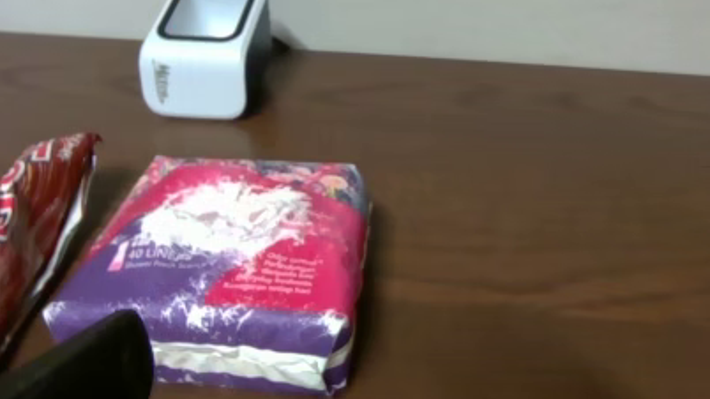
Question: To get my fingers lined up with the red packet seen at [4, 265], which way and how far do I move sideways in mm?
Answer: The off-center distance of the red packet seen at [4, 265] from the gripper centerline is 207 mm left.

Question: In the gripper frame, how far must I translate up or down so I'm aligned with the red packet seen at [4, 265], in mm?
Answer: The TCP, moving up or down in the gripper frame to center on the red packet seen at [4, 265], needs to go 98 mm down.

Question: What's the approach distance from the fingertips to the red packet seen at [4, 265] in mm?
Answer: The along-axis distance from the fingertips to the red packet seen at [4, 265] works out to 155 mm.

